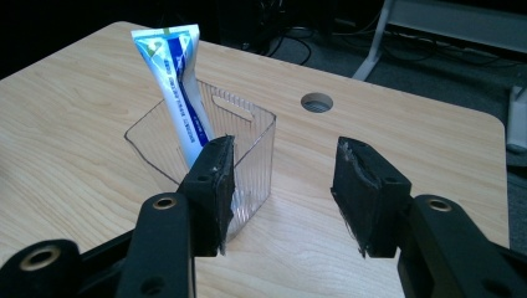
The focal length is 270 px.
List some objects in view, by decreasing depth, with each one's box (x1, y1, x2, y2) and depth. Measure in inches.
1. clear plastic container: [124, 81, 276, 241], 10.4 in
2. blue white toothpaste tube: [132, 25, 214, 168], 9.2 in

